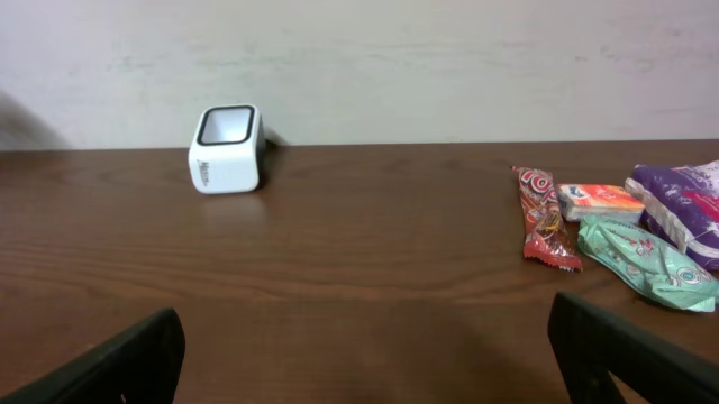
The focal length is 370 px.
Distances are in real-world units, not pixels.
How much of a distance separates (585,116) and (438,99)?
0.23 metres

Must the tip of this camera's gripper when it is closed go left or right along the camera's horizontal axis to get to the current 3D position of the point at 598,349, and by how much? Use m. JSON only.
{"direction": "right", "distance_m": 0.051}

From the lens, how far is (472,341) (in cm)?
27.8

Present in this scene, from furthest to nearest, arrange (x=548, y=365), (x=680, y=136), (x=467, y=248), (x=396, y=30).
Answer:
(x=680, y=136), (x=396, y=30), (x=467, y=248), (x=548, y=365)

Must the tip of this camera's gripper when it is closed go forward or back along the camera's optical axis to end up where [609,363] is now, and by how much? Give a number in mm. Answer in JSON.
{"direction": "back", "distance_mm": 22}

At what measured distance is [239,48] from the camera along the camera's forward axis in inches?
21.66

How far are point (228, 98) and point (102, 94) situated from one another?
21.7cm

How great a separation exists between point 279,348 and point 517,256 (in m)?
0.24

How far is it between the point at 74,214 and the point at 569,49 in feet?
2.33

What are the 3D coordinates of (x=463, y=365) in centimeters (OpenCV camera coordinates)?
(7.8, 11.9, 26.2)

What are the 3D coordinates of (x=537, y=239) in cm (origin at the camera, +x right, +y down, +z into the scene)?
(17.2, 3.7, 34.3)

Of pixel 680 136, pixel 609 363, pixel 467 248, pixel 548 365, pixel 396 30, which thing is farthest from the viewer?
pixel 680 136

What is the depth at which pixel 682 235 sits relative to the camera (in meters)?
0.33

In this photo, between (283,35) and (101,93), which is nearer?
(283,35)

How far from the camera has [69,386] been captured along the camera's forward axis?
6.1 centimetres

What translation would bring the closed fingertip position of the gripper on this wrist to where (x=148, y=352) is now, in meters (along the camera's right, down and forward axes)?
(-0.046, -0.001, -0.014)

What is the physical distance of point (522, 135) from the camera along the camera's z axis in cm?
58.7

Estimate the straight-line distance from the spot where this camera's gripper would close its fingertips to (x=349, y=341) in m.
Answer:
0.20

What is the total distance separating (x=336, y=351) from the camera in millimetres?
277

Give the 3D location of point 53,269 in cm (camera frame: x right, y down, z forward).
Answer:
(-31.3, 7.2, 37.3)

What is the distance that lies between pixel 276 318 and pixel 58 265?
0.26 meters

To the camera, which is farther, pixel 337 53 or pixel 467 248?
pixel 337 53

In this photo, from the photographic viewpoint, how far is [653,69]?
1.717 feet

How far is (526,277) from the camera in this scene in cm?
33.4

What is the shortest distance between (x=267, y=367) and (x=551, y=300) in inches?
9.37

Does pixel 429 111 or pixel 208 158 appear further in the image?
pixel 429 111

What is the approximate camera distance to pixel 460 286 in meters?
0.33
